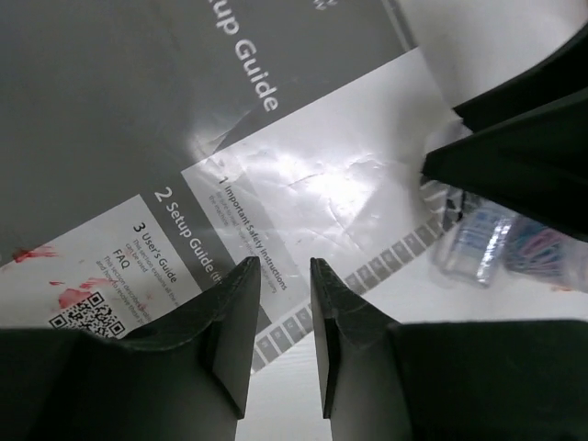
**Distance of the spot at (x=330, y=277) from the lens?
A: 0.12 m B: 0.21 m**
A: 0.12 m

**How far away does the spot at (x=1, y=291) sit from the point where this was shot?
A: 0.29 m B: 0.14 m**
B: 0.14 m

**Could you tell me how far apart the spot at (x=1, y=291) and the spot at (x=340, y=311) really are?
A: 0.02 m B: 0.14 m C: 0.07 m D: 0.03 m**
B: 0.14 m

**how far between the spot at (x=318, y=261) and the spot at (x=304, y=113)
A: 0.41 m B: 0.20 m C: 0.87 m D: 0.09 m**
D: 0.09 m

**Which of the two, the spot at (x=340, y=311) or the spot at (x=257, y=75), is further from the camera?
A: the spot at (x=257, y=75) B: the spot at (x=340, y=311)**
A: the spot at (x=257, y=75)

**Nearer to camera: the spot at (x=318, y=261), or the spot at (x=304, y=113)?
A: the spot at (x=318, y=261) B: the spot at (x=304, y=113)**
A: the spot at (x=318, y=261)

